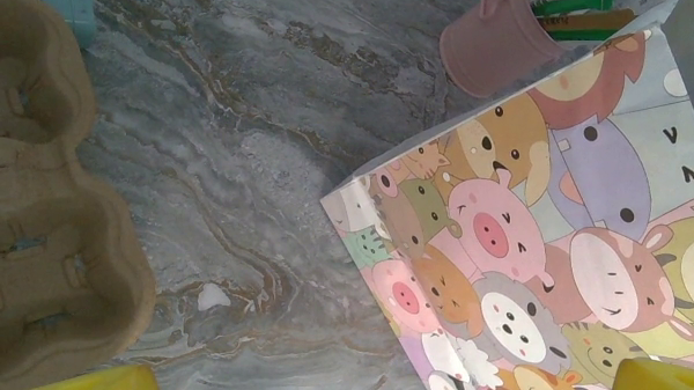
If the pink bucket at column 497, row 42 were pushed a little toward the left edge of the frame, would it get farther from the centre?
no

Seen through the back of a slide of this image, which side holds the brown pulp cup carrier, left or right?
right

